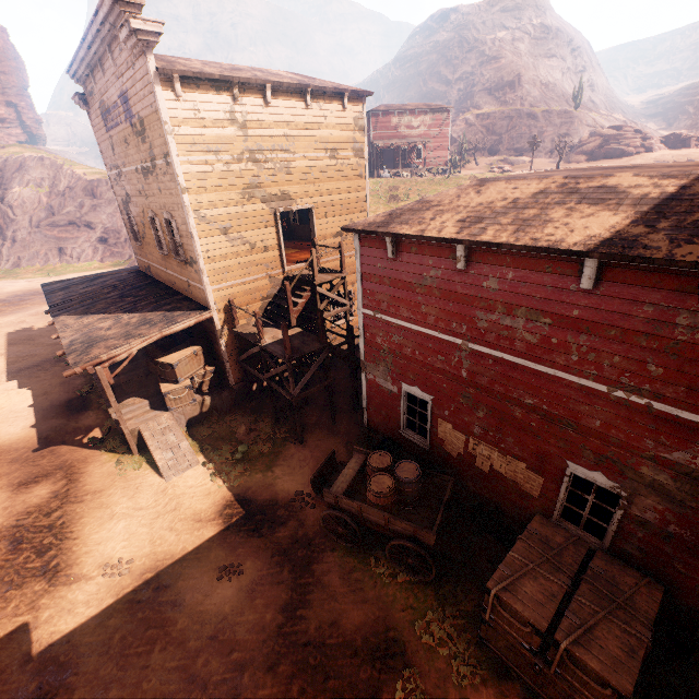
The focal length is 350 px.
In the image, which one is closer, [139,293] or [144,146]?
[144,146]

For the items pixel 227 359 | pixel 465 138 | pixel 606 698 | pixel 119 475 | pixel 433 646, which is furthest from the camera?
pixel 465 138

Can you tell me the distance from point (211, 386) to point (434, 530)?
398 inches

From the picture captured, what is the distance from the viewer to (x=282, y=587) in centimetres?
799

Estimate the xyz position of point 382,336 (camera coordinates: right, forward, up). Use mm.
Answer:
(870, 9125, 328)

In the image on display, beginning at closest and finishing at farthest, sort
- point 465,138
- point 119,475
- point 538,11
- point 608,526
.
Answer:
point 608,526 → point 119,475 → point 465,138 → point 538,11

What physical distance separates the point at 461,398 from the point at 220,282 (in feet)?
30.1

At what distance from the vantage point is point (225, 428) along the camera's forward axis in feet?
42.8

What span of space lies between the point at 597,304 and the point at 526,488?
165 inches

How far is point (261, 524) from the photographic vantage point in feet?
31.0

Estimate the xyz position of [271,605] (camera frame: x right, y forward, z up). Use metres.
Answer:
(-1.71, 7.66, -5.62)

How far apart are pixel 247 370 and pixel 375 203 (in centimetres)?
2525

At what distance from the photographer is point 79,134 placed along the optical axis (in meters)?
79.5

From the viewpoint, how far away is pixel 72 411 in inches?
585

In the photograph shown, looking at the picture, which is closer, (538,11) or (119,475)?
(119,475)

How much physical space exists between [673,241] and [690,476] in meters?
3.42

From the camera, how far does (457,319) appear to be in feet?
23.7

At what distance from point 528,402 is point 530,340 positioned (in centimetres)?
127

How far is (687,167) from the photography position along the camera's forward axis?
21.1ft

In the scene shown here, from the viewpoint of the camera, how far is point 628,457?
565cm

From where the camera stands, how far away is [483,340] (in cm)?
692

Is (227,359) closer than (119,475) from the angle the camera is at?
No

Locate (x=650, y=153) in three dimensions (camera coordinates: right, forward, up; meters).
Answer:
(34.65, 40.25, 22.58)
